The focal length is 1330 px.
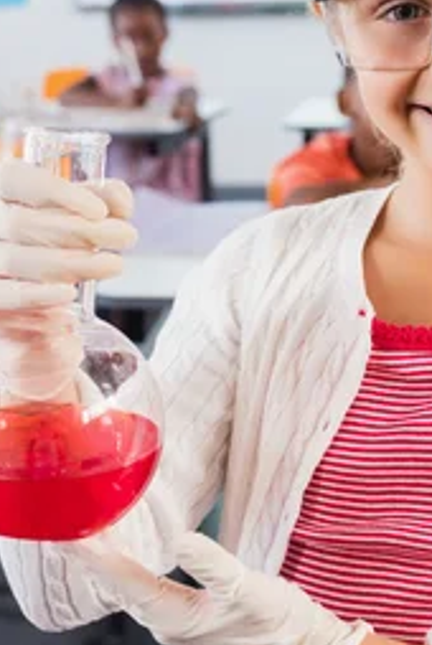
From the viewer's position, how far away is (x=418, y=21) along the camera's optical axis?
2.73 ft

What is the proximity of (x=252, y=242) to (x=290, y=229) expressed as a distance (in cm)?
3

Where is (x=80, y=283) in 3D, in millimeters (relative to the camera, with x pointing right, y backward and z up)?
(-76, -742, 22)

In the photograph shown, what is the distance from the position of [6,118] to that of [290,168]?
26.7 inches

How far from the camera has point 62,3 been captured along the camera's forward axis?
645 centimetres

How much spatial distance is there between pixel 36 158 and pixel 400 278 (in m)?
0.31

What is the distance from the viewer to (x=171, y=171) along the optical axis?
428 centimetres

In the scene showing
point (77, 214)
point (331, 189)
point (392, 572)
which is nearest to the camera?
point (77, 214)

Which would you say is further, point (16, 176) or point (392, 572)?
point (392, 572)

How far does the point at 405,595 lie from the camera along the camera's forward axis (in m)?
0.87

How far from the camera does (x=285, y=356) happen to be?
93cm

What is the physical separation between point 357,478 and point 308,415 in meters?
0.05

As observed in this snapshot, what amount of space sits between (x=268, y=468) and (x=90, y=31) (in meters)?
5.79

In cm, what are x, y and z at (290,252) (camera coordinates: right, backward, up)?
(6, -98, 5)

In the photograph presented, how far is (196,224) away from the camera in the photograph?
274 cm

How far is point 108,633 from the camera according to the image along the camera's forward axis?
2.77 meters

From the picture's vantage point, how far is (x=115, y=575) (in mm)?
801

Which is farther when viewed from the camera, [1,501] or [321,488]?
[321,488]

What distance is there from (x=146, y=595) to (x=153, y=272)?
5.38 ft

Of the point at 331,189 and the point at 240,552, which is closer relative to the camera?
the point at 240,552

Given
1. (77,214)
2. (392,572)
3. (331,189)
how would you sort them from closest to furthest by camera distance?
(77,214) → (392,572) → (331,189)

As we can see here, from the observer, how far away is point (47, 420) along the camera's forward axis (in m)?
0.77

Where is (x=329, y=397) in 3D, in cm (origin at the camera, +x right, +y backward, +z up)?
(8, -91, -5)
